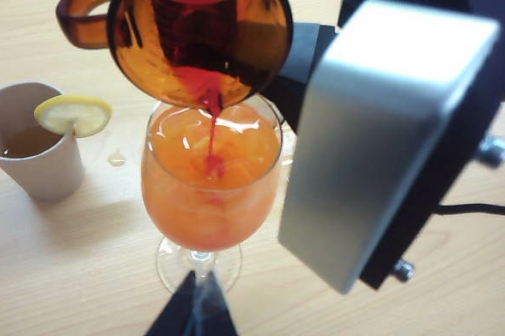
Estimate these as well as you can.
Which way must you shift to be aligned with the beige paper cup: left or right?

left

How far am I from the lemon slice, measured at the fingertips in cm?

approximately 23.5 cm

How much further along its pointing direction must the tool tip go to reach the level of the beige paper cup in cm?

approximately 23.8 cm

